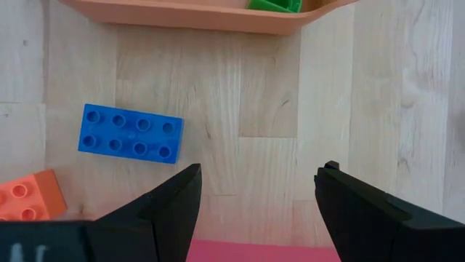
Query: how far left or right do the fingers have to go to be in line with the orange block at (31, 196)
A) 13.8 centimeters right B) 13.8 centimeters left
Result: B
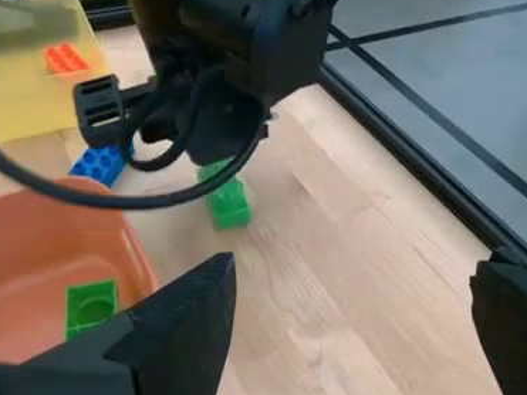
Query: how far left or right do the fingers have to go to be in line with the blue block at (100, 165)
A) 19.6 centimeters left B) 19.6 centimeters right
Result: A
